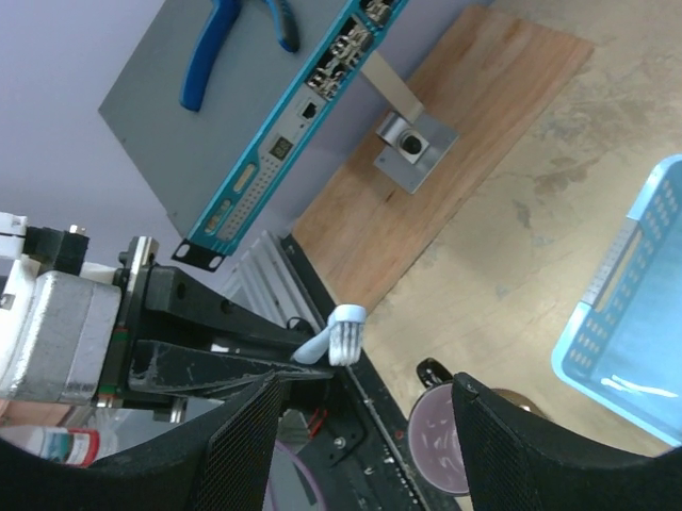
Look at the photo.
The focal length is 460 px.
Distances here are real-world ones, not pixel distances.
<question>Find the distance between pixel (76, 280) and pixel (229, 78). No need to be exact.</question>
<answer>0.28 meters</answer>
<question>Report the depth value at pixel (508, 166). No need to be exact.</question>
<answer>Approximately 0.55 meters.</answer>
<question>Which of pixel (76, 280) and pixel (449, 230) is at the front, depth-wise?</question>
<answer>Pixel (76, 280) is closest.</answer>
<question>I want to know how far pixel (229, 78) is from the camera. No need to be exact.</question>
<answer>Close to 0.39 meters.</answer>
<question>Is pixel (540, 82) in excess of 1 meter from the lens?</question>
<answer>no</answer>
